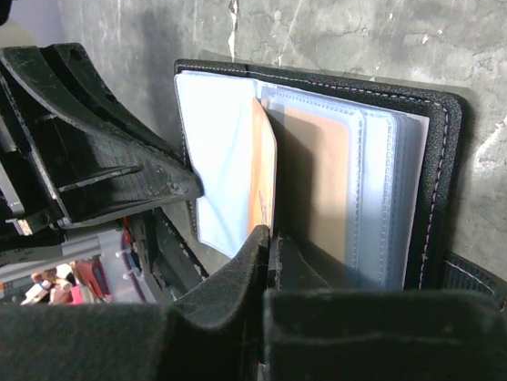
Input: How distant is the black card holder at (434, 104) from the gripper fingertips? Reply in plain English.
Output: Right now, the black card holder at (434, 104) is 7.8 centimeters from the gripper tips.
